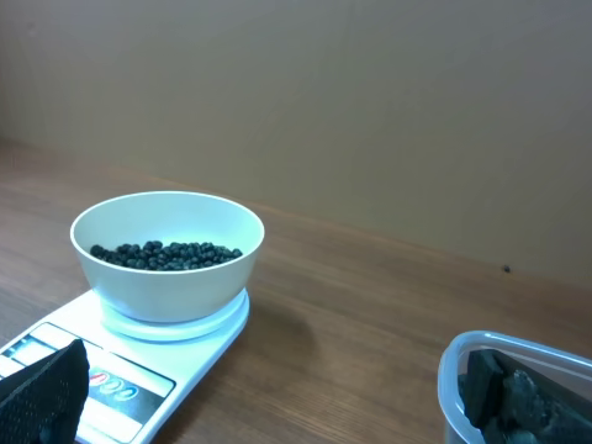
**Grasp planning: width of the round white bowl? Report lengths in m. A rough figure will do.**
0.13 m

**Looking at this photo, what's the depth of the round white bowl? Report lengths in m. A rough figure will do.**
0.43 m

